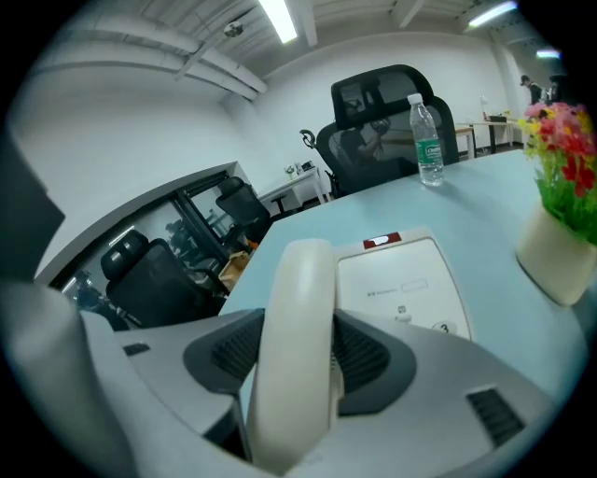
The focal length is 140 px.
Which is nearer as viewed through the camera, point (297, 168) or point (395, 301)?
point (395, 301)

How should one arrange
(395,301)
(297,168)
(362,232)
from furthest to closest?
(297,168) > (362,232) > (395,301)

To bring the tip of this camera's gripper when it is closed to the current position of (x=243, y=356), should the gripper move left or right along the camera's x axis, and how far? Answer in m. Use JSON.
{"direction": "left", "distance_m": 0.024}

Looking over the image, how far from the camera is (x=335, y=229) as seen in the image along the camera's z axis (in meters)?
0.32

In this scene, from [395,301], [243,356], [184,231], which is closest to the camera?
[243,356]

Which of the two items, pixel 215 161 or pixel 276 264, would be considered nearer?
pixel 276 264

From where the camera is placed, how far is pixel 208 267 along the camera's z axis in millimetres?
601

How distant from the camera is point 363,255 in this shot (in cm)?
13.4

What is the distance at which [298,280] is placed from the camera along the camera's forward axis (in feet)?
0.30

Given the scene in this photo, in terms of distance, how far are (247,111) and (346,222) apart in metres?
3.00

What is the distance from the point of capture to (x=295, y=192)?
2.62 metres

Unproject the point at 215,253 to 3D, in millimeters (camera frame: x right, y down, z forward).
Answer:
(-1029, 177, 1596)

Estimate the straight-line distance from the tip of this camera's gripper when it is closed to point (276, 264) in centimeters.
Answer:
21.5

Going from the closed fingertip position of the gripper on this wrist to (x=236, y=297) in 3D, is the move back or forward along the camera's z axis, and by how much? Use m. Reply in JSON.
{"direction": "forward", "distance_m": 0.177}

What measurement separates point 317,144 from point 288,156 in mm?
2208

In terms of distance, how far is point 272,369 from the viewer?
2.56 inches

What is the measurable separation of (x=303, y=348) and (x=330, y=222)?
0.32 meters

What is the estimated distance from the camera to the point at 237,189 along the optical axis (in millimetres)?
1527

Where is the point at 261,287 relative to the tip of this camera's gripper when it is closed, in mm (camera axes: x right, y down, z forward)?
(-68, 45, 170)

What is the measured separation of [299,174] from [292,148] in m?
0.97

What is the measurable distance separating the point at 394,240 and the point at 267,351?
0.475 ft

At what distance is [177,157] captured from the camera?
41.74 inches

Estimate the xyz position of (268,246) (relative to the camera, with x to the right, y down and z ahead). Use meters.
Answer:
(-0.088, 0.023, 0.409)

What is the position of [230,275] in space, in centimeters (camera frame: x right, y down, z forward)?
(-77.7, 42.4, 151.3)

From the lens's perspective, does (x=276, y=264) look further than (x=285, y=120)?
No

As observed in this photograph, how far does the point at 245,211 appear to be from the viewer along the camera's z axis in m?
1.53

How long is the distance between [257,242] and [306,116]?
7.299 ft
